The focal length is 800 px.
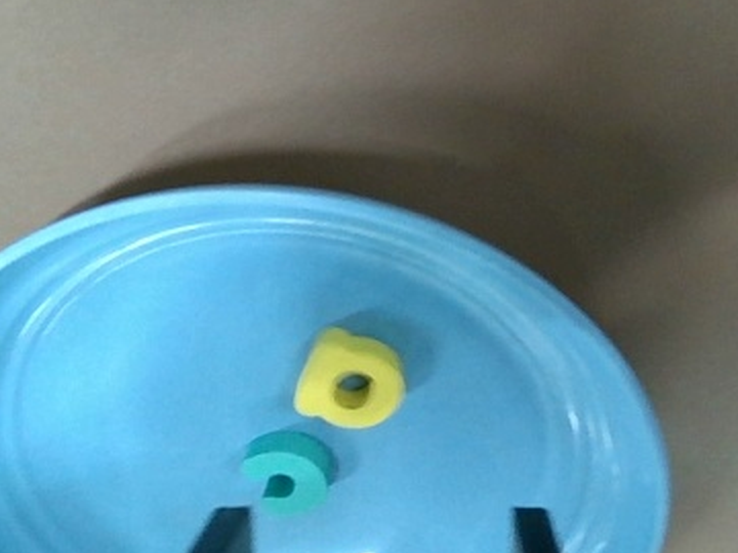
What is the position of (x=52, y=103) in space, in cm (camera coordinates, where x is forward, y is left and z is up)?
(18.0, 7.0, 3.9)

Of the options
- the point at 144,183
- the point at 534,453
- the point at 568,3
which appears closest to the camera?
the point at 568,3

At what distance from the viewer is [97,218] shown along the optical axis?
16.3cm

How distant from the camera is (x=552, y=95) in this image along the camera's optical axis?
0.171 metres

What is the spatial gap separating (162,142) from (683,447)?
163 millimetres

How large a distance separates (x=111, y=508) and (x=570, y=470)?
130 mm

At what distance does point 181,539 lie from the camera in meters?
0.241

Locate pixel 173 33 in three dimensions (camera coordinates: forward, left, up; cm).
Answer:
(17.0, 4.1, 5.2)

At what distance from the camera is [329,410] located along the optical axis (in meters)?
0.204

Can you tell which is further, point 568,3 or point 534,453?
point 534,453

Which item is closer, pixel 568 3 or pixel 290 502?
pixel 568 3

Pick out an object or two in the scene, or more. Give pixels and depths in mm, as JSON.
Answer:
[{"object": "blue plate", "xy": [78, 361], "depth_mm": 207}]

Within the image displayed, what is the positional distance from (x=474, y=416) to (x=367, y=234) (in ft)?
0.212

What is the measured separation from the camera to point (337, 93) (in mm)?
174

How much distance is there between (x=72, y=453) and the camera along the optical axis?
0.223 meters

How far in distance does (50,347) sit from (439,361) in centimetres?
9.6

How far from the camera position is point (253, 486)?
229mm

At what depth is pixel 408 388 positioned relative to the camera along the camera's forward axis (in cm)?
20.8
